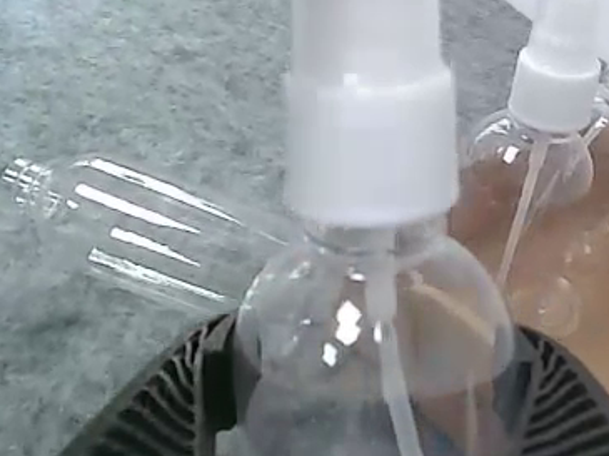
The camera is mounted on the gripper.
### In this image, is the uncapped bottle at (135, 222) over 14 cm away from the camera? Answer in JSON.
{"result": true}

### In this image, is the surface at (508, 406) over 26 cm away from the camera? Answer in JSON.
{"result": false}

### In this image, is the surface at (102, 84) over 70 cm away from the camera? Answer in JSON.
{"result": false}

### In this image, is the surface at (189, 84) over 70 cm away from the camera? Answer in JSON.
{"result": false}

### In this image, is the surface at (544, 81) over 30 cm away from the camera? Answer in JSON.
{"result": false}

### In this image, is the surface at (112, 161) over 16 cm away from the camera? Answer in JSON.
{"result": true}

